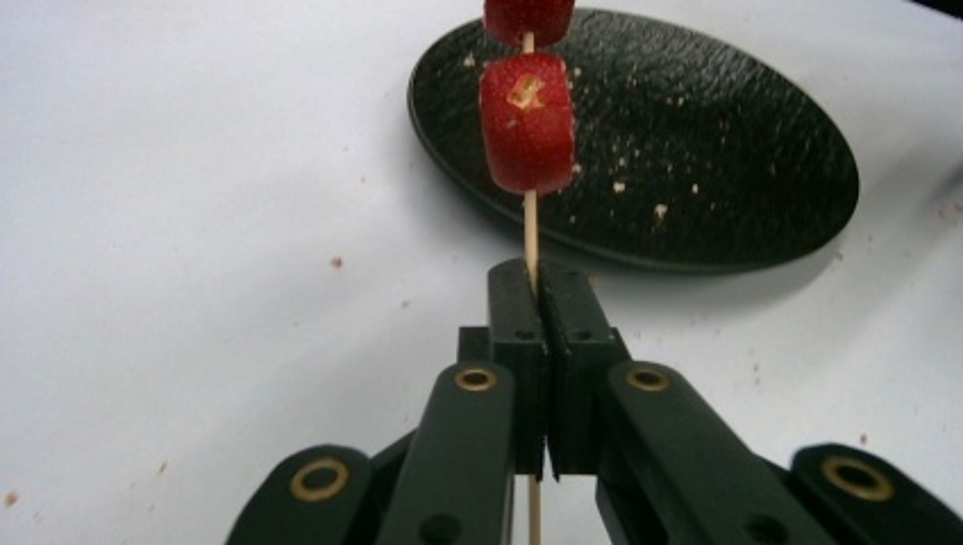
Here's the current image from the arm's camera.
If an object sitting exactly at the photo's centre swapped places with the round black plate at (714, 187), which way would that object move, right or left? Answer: Right.
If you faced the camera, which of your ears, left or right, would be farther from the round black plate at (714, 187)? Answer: Right.
